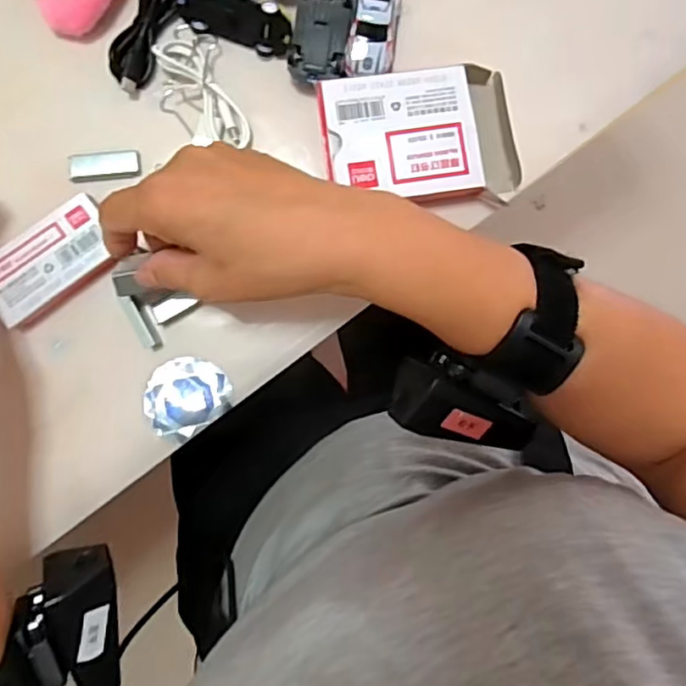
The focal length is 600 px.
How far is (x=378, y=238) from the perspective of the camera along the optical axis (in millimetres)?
235

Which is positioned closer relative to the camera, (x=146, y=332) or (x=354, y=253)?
(x=354, y=253)

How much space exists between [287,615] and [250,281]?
142 millimetres

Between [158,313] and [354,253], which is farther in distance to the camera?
[158,313]

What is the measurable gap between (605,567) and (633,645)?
27 millimetres

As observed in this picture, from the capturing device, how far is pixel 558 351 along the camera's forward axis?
0.257m

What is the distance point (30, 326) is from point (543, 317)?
0.850 feet

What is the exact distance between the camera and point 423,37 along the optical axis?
0.345 meters

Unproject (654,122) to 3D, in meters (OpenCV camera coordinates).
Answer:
(0.704, -0.504, 1.266)

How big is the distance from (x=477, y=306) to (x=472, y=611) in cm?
11.4

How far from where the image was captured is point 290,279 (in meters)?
0.242

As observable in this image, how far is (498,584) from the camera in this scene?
0.238 metres

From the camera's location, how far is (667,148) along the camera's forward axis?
50.70 inches

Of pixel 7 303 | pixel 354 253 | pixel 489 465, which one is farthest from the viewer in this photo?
pixel 489 465

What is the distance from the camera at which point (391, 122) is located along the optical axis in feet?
1.019

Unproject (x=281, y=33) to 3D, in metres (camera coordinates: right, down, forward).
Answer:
(-0.034, -0.174, 0.315)

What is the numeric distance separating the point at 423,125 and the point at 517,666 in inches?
9.59

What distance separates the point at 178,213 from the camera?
23.8 cm

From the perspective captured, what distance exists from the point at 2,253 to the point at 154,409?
0.112m

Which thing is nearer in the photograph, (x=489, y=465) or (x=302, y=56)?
(x=302, y=56)

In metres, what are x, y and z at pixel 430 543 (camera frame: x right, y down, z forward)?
(0.039, 0.083, 0.276)

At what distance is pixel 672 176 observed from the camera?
132.3 cm

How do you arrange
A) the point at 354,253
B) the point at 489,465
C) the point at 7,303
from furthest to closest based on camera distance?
the point at 489,465 > the point at 7,303 > the point at 354,253
